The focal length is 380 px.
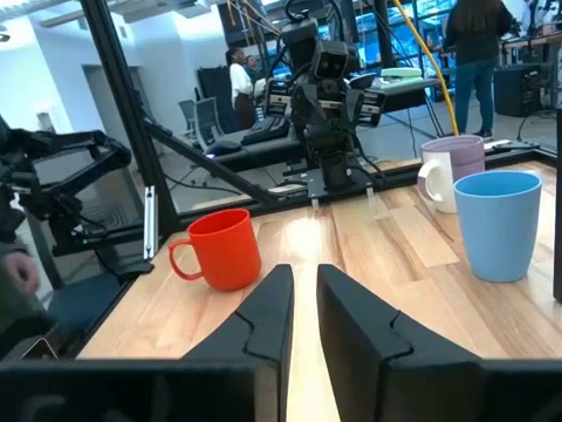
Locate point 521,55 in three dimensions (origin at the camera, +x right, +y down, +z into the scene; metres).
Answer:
(2.709, -1.746, 4.297)

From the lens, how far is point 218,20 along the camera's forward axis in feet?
16.05

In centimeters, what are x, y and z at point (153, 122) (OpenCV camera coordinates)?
(-24.4, -17.0, 72.5)

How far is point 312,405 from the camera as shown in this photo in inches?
12.15

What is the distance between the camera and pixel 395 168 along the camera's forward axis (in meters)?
0.81

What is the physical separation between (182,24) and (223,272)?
16.945 ft

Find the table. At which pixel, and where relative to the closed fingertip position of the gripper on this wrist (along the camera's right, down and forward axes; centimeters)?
[370,256], offset (11.3, 4.2, 40.9)

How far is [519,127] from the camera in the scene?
153.09 inches

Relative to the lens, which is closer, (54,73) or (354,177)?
(354,177)

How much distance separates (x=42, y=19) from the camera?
451.3 cm

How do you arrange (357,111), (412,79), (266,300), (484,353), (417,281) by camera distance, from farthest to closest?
(412,79) > (357,111) > (417,281) > (484,353) > (266,300)

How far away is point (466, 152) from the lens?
0.54 m

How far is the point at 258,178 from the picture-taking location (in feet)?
3.61

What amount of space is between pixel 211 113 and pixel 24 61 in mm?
2266

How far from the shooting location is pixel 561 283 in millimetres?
346

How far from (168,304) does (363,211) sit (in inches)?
14.16

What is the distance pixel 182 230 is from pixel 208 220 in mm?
280

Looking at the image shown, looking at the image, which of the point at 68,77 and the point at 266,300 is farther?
the point at 68,77
